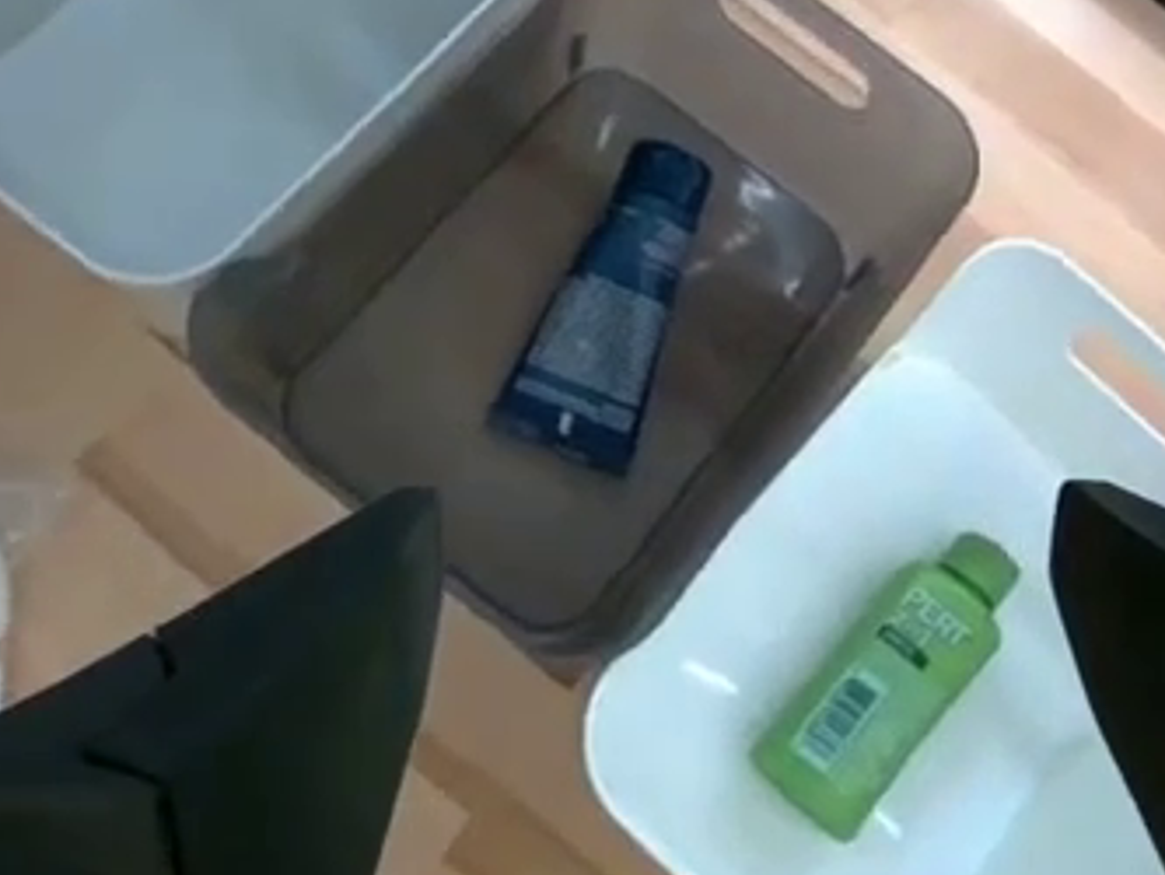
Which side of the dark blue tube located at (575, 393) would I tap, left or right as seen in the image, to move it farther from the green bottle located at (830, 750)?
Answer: right
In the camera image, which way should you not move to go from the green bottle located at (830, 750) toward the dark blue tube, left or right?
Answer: right
